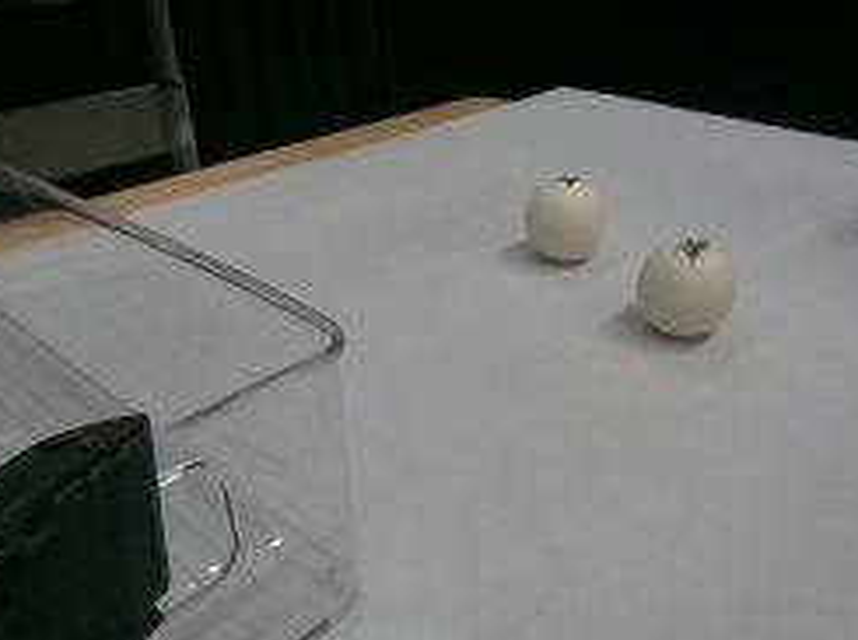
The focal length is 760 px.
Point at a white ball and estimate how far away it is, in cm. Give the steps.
Location: (684, 281)
Edge pixels: (639, 288), (737, 288)
Span in pixels = 737 - 639 = 98 px
True span: about 3.8 cm
Distance = focal length * true span / span in pixels = 760 * 3.8 / 98 = 29.5 cm
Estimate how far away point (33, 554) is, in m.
0.066
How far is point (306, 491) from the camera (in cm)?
16.5
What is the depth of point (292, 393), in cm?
15.2
